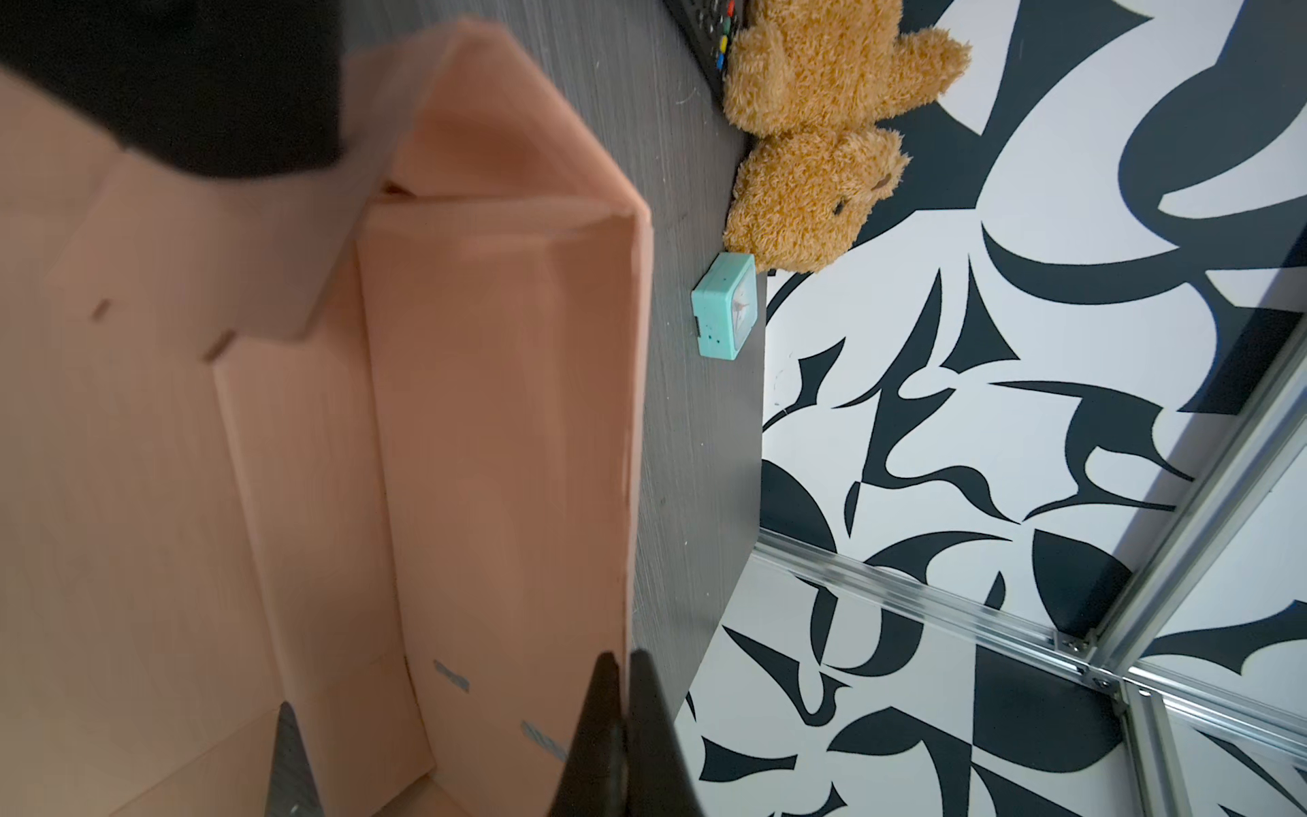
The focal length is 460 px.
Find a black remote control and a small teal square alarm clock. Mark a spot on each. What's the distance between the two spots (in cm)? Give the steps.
Black remote control: at (710, 26), depth ~ 26.9 cm
Small teal square alarm clock: at (723, 299), depth ~ 34.1 cm
Gap in the image plane ~ 13.6 cm
Depth gap = 34.1 - 26.9 = 7.2 cm
Straight-line distance = sqrt(gap in the image plane**2 + depth gap**2) = sqrt(13.6**2 + 7.2**2) = 15.4 cm
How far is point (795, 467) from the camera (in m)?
0.674
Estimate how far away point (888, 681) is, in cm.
59.2
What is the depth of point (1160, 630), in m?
0.502
